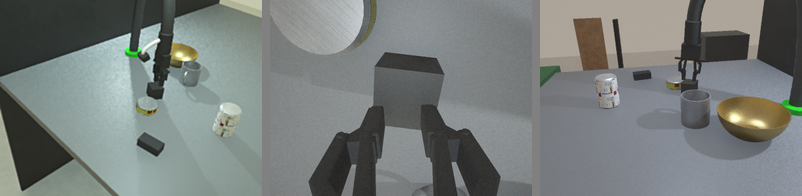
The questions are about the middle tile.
the cube at column 406, row 87/the spot at pixel column 273, row 170 closer to camera	the cube at column 406, row 87
camera depth of the spot at pixel column 349, row 109	8.5 inches
greater camera distance (the spot at pixel column 334, row 119, the spot at pixel column 476, row 44)	the spot at pixel column 334, row 119
less depth (the spot at pixel column 305, row 101 vs the spot at pixel column 404, row 63)	the spot at pixel column 404, row 63
the spot at pixel column 490, row 39 z-depth	6.7 inches
the spot at pixel column 305, row 101 ↔ the cube at column 406, row 87 distance	5.6 inches
